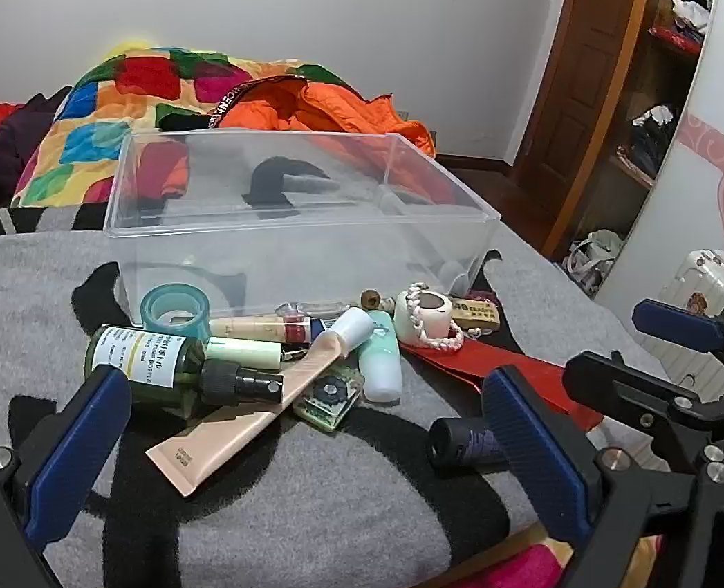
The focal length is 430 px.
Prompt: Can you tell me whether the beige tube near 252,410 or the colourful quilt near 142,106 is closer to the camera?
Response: the beige tube

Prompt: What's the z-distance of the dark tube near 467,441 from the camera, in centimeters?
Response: 19.8 cm

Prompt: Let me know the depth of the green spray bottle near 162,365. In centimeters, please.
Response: 17.2 cm

